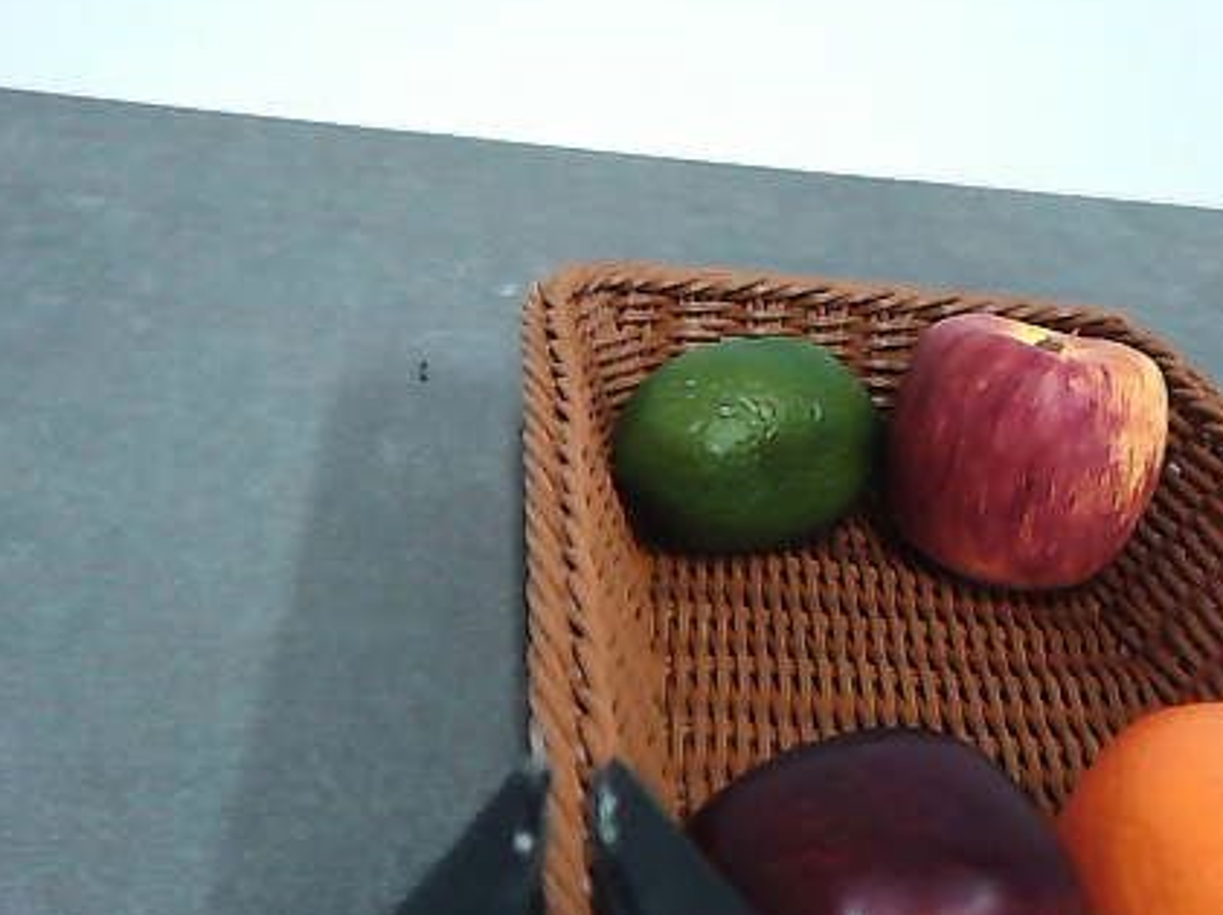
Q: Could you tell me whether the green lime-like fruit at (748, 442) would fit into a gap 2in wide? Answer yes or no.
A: no
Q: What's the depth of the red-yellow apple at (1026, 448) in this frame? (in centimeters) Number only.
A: 33.0
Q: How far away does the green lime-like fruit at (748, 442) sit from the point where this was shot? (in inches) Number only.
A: 13.2
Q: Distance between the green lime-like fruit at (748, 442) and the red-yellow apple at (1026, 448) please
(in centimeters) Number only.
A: 6.9
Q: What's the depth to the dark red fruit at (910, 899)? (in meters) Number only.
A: 0.194
